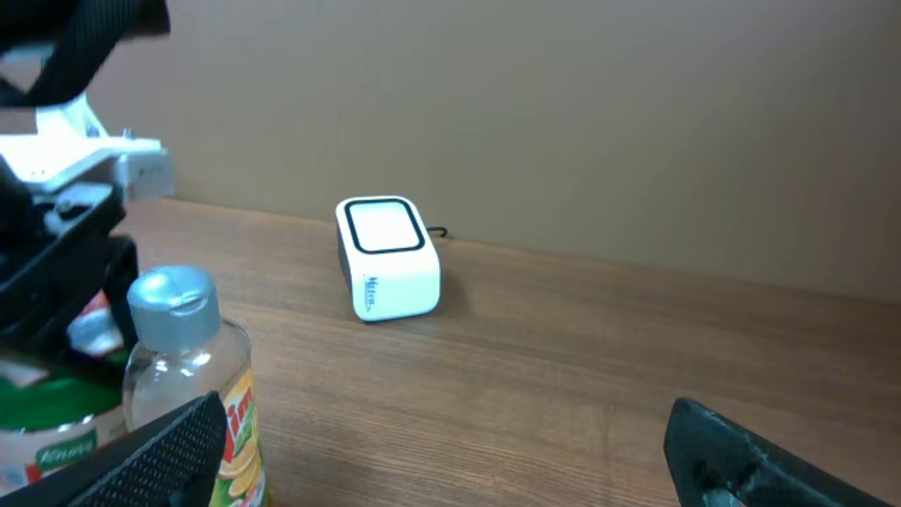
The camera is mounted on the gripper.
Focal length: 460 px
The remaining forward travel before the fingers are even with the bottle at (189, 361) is 3.0in.
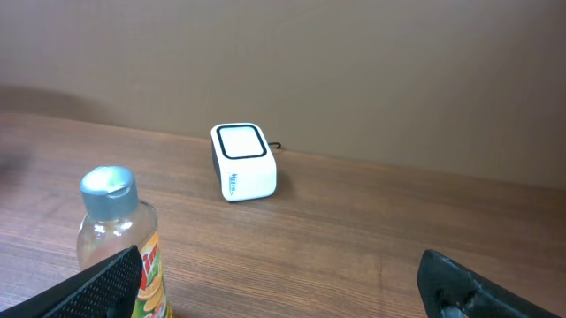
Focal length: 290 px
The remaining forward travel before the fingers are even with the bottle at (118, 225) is 3.0in.
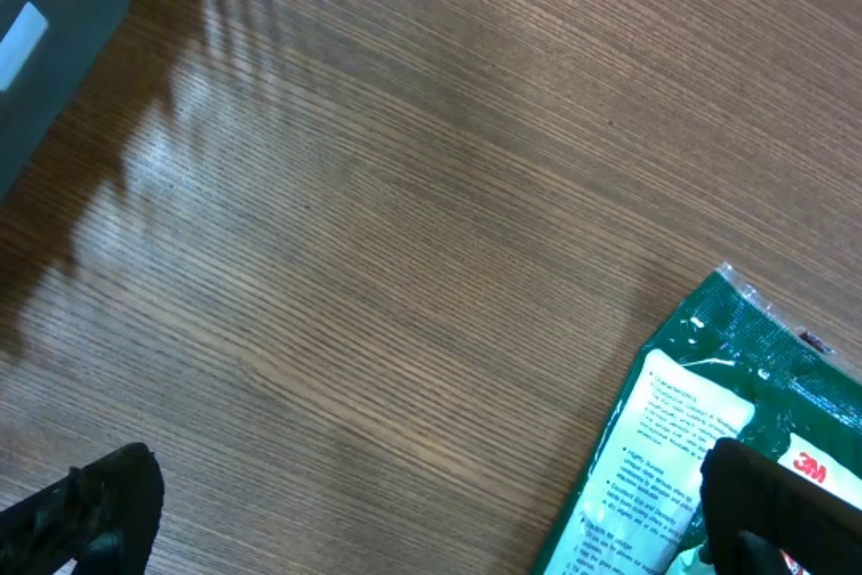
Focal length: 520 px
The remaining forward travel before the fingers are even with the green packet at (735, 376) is 4.5in.
